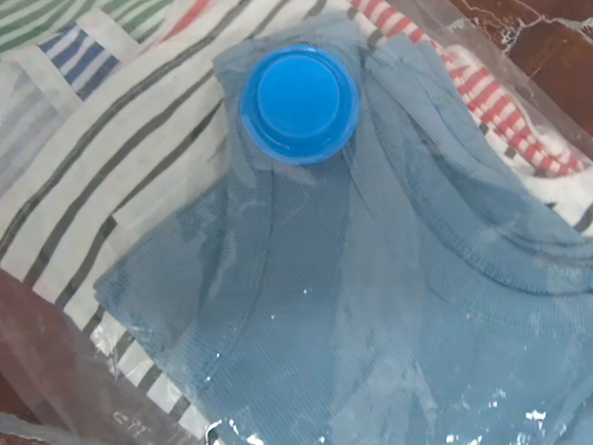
Input: How much distance lies between the spot at pixel x=362, y=334 and the blue valve cap at x=300, y=102, point to point?
(A) 10.7cm
(B) 5.5cm
Output: (A) 10.7cm
Input: what is distance of the blue valve cap at x=300, y=102 to the camera
(A) 24.3cm
(B) 7.3cm
(C) 13.3cm
Output: (A) 24.3cm
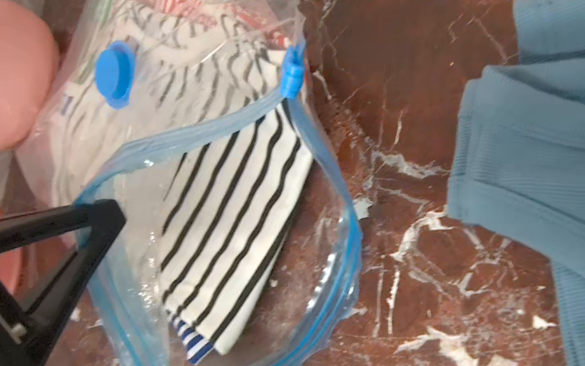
Input: How much distance lies between the round blue valve cap at x=114, y=74 and the spot at pixel x=584, y=14, point to point?
(A) 34.7cm
(B) 20.6cm
Output: (A) 34.7cm
Input: what is distance of the spot at pixel x=405, y=275 to the camera
(A) 11.7cm
(B) 16.6cm
(C) 23.5cm
(D) 33.1cm
Output: (C) 23.5cm
